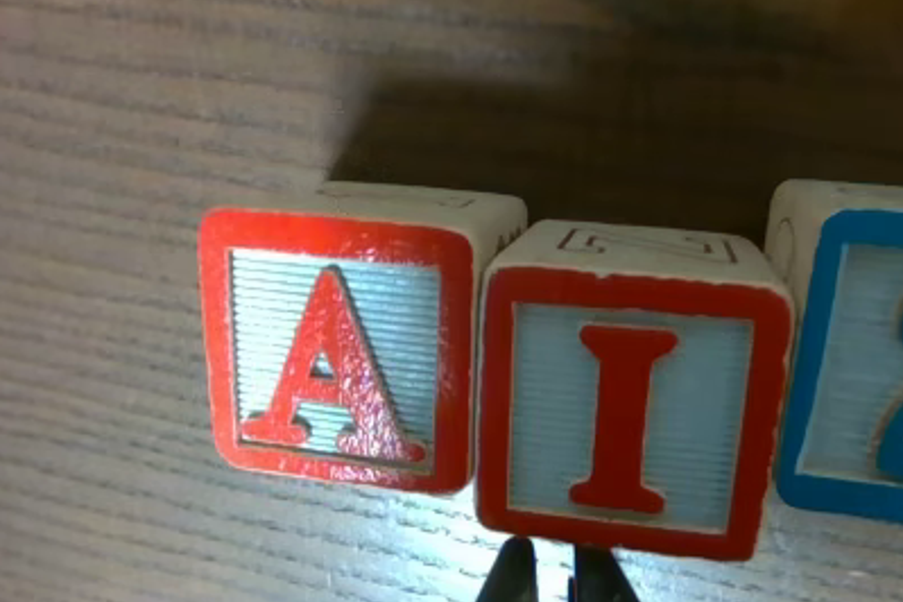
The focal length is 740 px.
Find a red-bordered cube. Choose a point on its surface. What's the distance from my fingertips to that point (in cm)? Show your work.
Where the fingertips would meet: pixel (532, 601), depth ≈ 9.5 cm
Red-bordered cube: pixel (342, 277), depth ≈ 7.2 cm
Ahead = object depth - fingertip depth = 7.2 - 9.5 = -2.3 cm
Right of the fingertips ≈ -1.8 cm
Down from the fingertips ≈ -4.0 cm
Total distance = √(ahead² + right² + down²) = √((-2.3)² + (-1.8)² + (-4.0)²) = 5.0 cm
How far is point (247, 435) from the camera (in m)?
0.079
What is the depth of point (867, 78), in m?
0.087
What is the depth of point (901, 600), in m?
0.105
